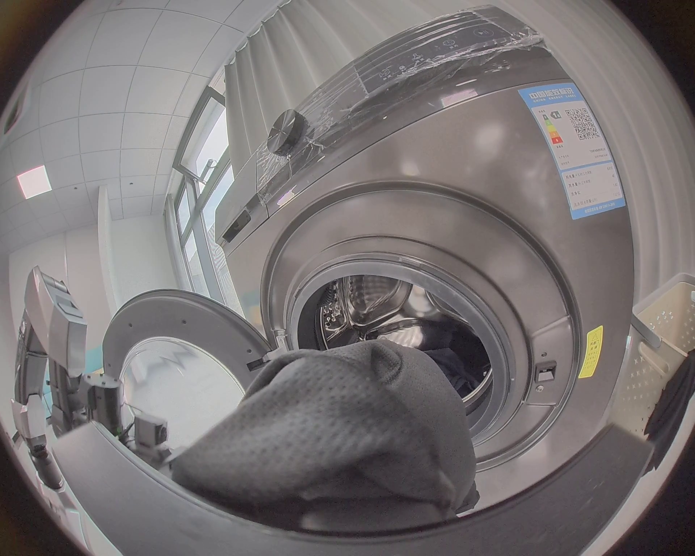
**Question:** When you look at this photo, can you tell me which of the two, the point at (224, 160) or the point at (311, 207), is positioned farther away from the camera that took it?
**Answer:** the point at (224, 160)

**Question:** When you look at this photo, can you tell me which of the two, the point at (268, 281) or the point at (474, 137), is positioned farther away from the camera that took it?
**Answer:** the point at (268, 281)

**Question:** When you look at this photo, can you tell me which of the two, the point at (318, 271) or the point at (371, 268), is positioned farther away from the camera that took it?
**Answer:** the point at (318, 271)

